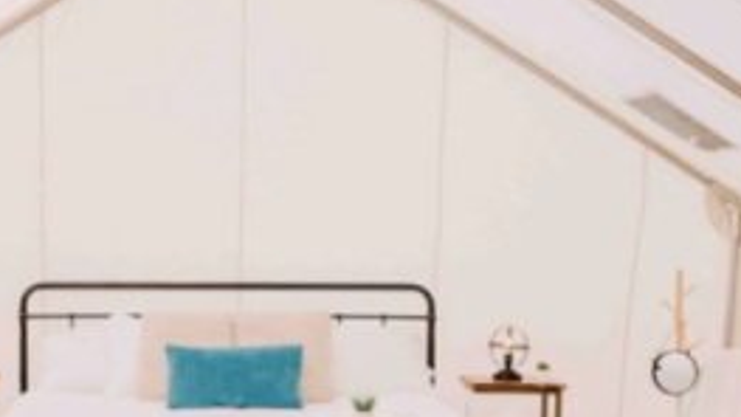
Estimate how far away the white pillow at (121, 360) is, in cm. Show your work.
Edges: (123, 313), (122, 396)
Actual span ≈ 36.4 cm
Apparent span = √((123 − 122)² + (396 − 313)²) = 83 px
Focal length ≈ 1180 px
Depth = focal length × actual span ÷ apparent span = 1180 × 36.4 ÷ 83 = 517.5 cm
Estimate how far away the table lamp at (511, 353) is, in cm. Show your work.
Edges: (509, 324), (509, 381)
Actual span ≈ 26.6 cm
Apparent span = 381 − 324 = 57 px
Depth = focal length × actual span ÷ apparent span = 1180 × 26.6 ÷ 57 = 550.7 cm
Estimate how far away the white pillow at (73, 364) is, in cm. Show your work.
Edges: (44, 360), (107, 360)
Actual span ≈ 27.9 cm
Apparent span = 107 − 44 = 63 px
Depth = focal length × actual span ÷ apparent span = 1180 × 27.9 ÷ 63 = 522.6 cm
